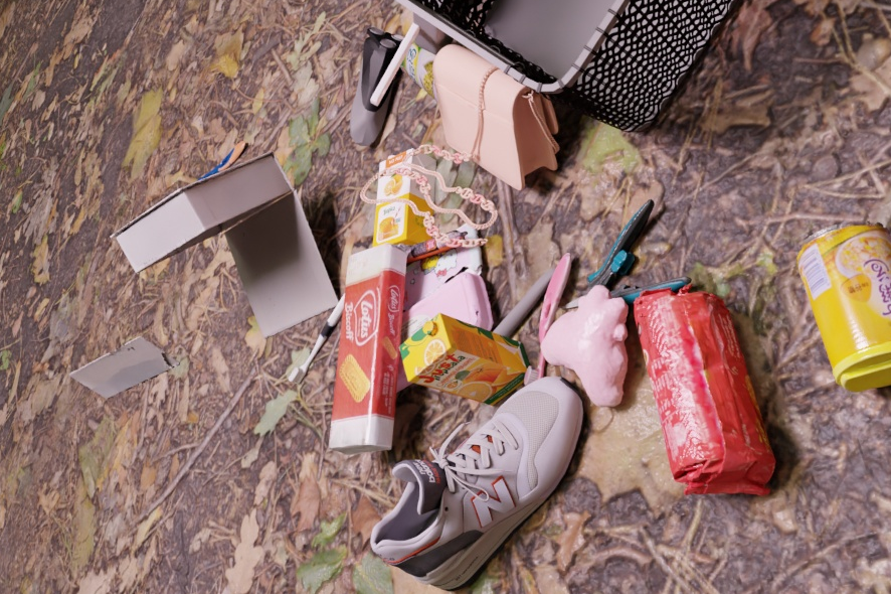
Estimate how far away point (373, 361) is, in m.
0.975
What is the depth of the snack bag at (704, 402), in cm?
71.3
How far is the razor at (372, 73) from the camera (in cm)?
120.6
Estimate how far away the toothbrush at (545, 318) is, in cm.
88.4
